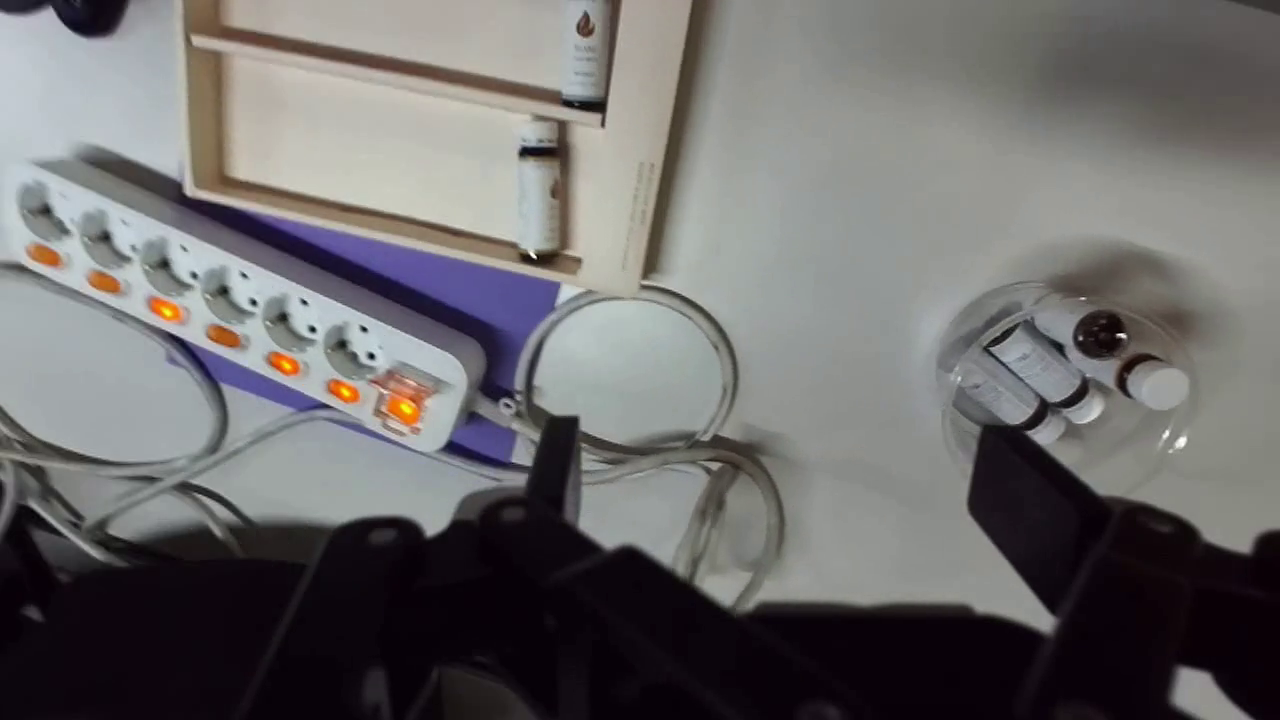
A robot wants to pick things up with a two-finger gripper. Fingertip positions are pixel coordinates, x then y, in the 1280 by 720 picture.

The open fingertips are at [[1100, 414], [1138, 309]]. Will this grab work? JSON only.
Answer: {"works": true}

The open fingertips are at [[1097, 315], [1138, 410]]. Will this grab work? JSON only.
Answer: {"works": false, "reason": "finger_hits_object"}

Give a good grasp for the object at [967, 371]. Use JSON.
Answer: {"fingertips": [[1036, 283], [1116, 417]]}

